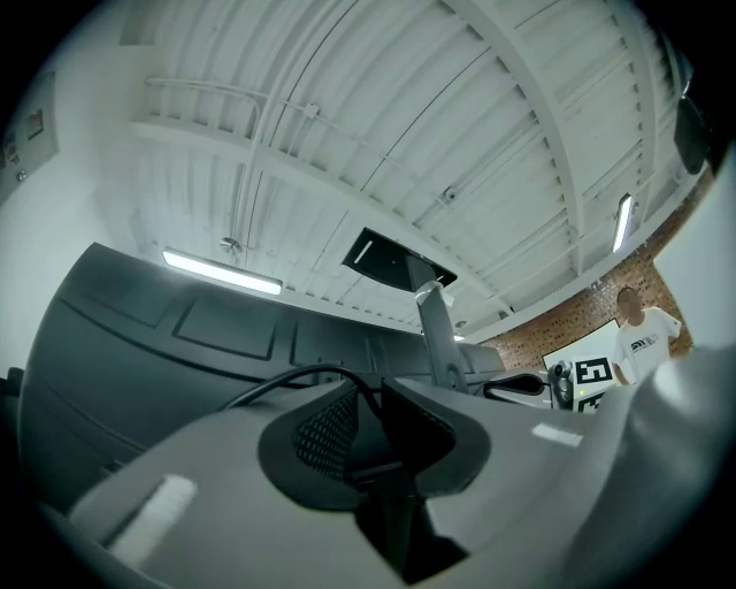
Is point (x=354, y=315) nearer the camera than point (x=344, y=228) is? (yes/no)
no

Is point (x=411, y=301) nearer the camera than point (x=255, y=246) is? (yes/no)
no

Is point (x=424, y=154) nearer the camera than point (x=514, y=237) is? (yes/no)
yes

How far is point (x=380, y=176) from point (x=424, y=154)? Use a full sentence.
The actual distance between point (x=380, y=176) and point (x=424, y=154) is close to 0.4 metres.

